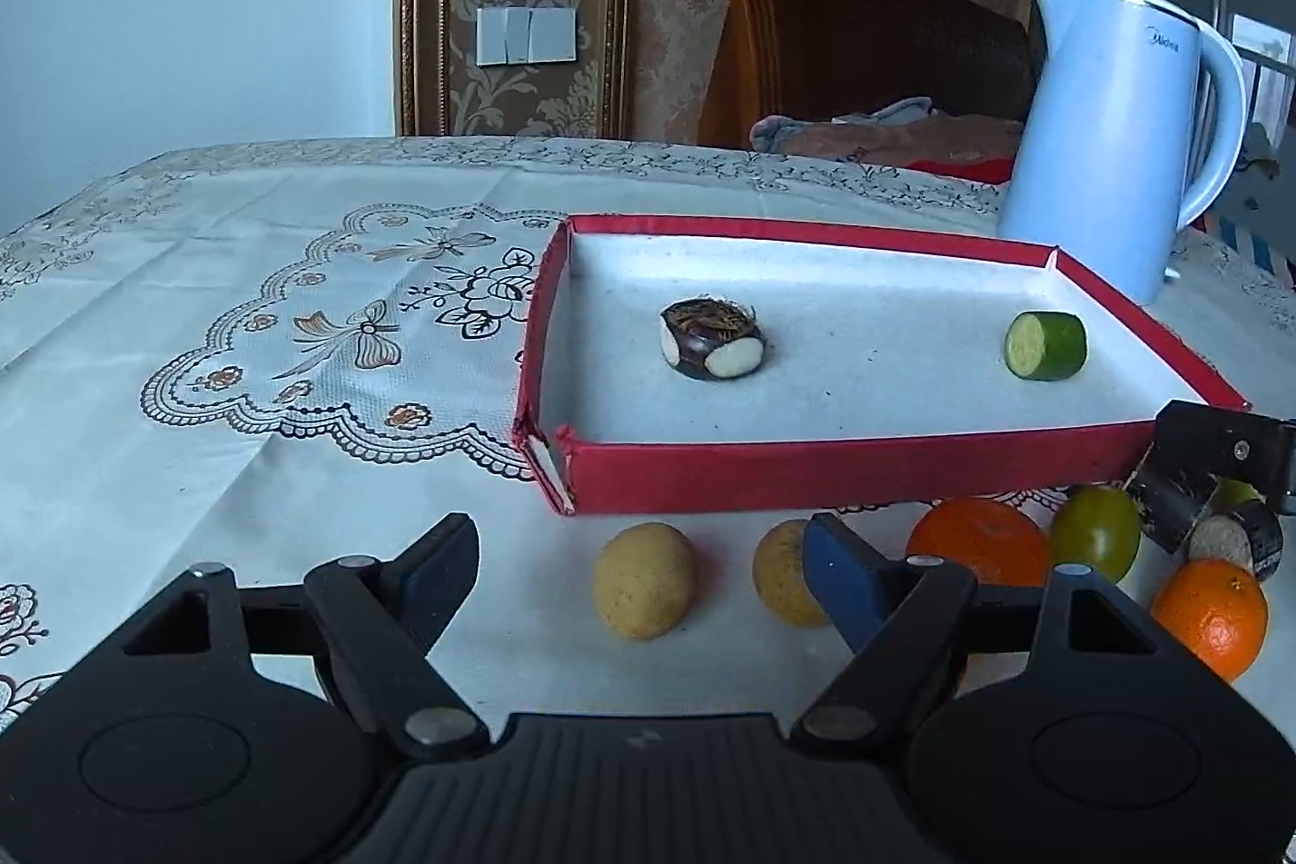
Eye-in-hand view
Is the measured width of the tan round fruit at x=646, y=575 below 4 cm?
yep
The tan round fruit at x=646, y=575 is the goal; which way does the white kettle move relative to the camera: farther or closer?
closer
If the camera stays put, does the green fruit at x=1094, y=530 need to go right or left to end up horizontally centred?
left
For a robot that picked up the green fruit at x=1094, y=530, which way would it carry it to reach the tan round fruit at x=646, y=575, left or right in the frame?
left
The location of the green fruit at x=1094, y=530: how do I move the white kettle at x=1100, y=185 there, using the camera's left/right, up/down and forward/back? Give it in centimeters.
18.9 cm to the left, 18.1 cm down, 22.4 cm back
